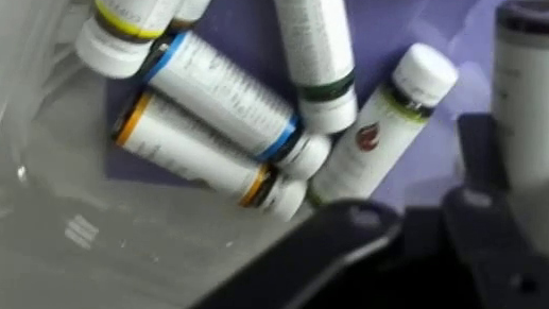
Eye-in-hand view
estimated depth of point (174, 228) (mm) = 362
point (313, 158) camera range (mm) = 311
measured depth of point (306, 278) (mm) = 107
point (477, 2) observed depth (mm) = 287
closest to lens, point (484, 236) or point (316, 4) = point (484, 236)
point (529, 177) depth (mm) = 153
